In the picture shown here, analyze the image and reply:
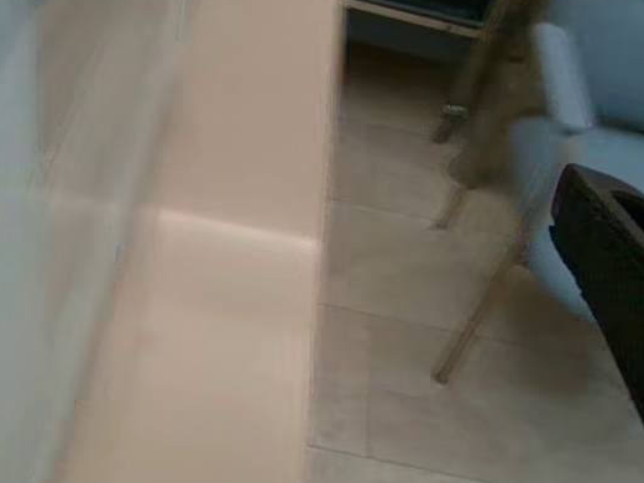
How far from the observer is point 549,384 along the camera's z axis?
169.7 cm

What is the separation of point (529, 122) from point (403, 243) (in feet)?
1.603

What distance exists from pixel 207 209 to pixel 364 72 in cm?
190.7

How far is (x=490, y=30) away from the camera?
2.069 m

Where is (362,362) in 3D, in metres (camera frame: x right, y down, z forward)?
(0.072, 0.231, 1.585)

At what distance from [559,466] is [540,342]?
0.953 feet

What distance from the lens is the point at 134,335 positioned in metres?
0.384

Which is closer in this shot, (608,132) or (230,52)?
(230,52)

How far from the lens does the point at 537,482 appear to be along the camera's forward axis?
4.995 feet

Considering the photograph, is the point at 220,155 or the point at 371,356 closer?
the point at 220,155

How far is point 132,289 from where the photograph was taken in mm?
405

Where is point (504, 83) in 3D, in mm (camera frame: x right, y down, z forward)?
(459, -410, 2148)

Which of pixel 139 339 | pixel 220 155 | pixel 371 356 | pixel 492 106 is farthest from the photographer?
pixel 492 106

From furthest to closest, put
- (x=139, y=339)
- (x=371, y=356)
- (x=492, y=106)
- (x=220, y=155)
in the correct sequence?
(x=492, y=106), (x=371, y=356), (x=220, y=155), (x=139, y=339)

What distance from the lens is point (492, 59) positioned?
213.9 centimetres

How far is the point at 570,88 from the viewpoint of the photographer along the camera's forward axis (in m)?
1.294

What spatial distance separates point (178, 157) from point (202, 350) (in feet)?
0.487

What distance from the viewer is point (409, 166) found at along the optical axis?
2.064 metres

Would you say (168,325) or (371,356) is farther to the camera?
(371,356)

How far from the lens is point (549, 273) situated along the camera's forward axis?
133.3 centimetres

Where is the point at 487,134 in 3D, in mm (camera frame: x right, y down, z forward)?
(385, -260, 1994)

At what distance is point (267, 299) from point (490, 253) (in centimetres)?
154.4

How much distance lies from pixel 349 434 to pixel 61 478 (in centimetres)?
117.5
